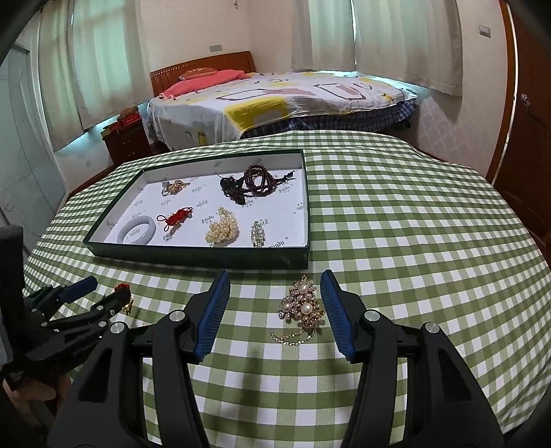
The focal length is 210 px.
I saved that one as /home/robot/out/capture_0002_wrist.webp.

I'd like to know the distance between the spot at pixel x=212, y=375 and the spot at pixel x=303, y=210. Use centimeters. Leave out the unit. 21.4
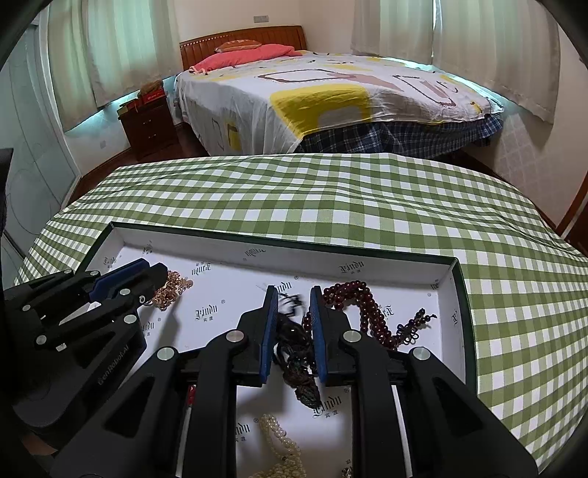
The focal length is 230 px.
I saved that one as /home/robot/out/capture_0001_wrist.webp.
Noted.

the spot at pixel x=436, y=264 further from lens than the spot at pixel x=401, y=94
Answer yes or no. No.
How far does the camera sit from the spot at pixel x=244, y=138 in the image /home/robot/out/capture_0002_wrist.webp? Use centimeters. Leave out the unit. 57.4
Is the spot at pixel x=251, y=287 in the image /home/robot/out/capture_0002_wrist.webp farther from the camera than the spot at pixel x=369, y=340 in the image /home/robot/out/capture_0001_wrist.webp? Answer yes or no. Yes.
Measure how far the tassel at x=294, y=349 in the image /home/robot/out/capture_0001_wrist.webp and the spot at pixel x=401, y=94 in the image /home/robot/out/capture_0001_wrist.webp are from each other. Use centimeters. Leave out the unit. 58.7
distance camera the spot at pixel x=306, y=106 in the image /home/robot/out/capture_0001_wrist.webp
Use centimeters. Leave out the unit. 35.4
